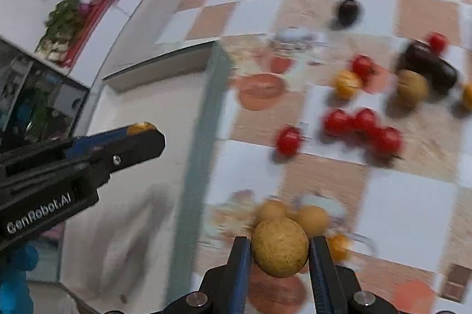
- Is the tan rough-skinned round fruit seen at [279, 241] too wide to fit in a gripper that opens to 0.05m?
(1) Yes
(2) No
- 2
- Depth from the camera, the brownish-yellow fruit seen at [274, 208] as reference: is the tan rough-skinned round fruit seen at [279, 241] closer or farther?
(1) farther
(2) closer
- 2
